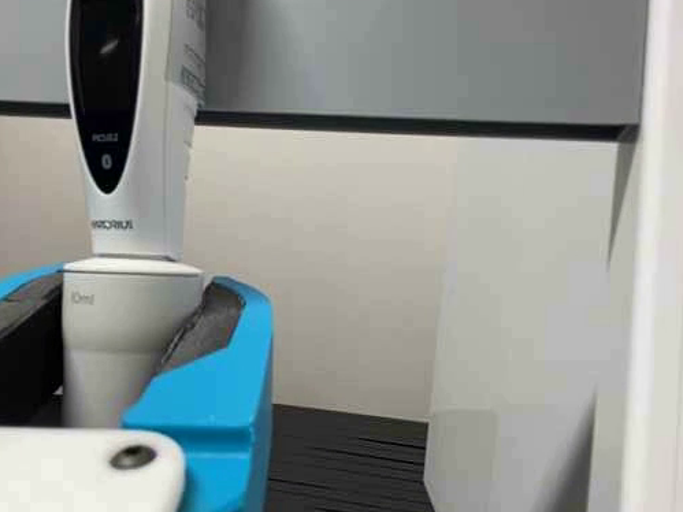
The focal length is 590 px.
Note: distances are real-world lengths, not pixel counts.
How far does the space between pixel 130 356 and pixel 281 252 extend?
29.56 inches

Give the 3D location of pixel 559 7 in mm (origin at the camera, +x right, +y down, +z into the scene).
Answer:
(59, -68, 165)

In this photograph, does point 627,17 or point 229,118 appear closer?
point 627,17

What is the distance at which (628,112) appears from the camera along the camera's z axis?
0.159 meters

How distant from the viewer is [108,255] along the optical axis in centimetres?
11.9

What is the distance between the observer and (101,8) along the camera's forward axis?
114 mm

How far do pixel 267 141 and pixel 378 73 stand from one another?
0.684 metres

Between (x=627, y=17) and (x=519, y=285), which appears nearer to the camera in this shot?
(x=627, y=17)

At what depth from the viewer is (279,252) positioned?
2.829 feet

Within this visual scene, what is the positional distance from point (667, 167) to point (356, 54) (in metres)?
0.088

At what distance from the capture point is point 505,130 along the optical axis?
17.2 centimetres

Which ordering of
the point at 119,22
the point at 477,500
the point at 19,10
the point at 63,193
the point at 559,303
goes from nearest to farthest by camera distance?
the point at 119,22 < the point at 19,10 < the point at 559,303 < the point at 477,500 < the point at 63,193

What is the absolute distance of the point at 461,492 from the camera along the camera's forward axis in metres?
0.412

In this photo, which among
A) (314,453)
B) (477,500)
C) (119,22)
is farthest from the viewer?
(314,453)

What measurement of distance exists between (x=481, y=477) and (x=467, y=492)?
1.20 inches

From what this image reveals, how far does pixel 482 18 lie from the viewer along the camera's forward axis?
0.169 metres

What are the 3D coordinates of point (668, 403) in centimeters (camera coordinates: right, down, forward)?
(7.8, 3.5, 14.7)

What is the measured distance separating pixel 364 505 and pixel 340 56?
1.508 feet

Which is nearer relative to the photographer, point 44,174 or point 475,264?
point 475,264

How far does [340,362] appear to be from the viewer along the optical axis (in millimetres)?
872

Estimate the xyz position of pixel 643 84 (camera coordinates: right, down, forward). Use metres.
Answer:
(0.079, -0.045, 0.159)

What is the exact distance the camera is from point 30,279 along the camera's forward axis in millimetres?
122

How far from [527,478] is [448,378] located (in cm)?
15.4
